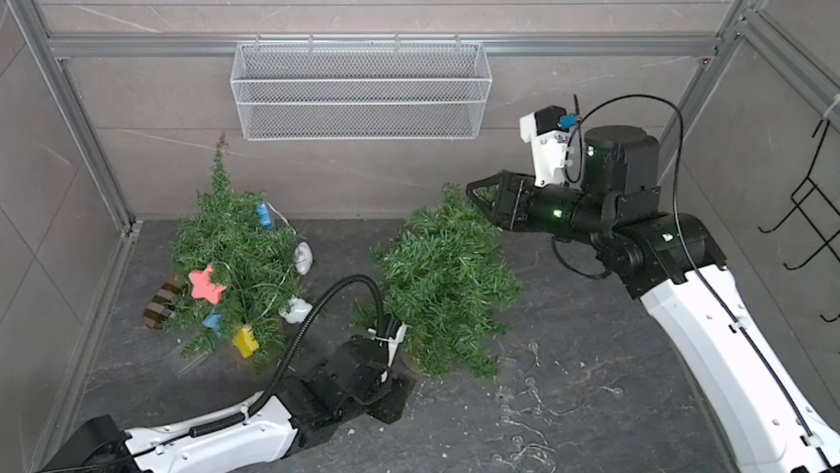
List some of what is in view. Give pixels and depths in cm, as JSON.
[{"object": "loose thin wire pile", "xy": [531, 463], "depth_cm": 87.3}]
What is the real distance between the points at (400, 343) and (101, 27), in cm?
74.8
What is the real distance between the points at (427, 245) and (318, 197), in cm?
52.2
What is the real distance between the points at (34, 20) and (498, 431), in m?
1.05
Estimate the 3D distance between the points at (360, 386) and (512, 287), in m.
0.31
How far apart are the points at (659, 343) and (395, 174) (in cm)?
63.0
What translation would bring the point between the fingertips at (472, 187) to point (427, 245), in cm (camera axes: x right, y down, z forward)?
-5.8, 7.7, 2.2
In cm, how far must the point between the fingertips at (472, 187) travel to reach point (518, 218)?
10.7
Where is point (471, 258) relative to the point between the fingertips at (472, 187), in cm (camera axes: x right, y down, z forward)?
1.1, 9.4, 6.0
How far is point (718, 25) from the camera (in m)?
0.93
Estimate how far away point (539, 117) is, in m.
0.62
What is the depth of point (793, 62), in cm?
78.5
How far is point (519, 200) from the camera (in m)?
0.61
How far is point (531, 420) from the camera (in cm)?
92.1
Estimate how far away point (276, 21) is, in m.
0.92
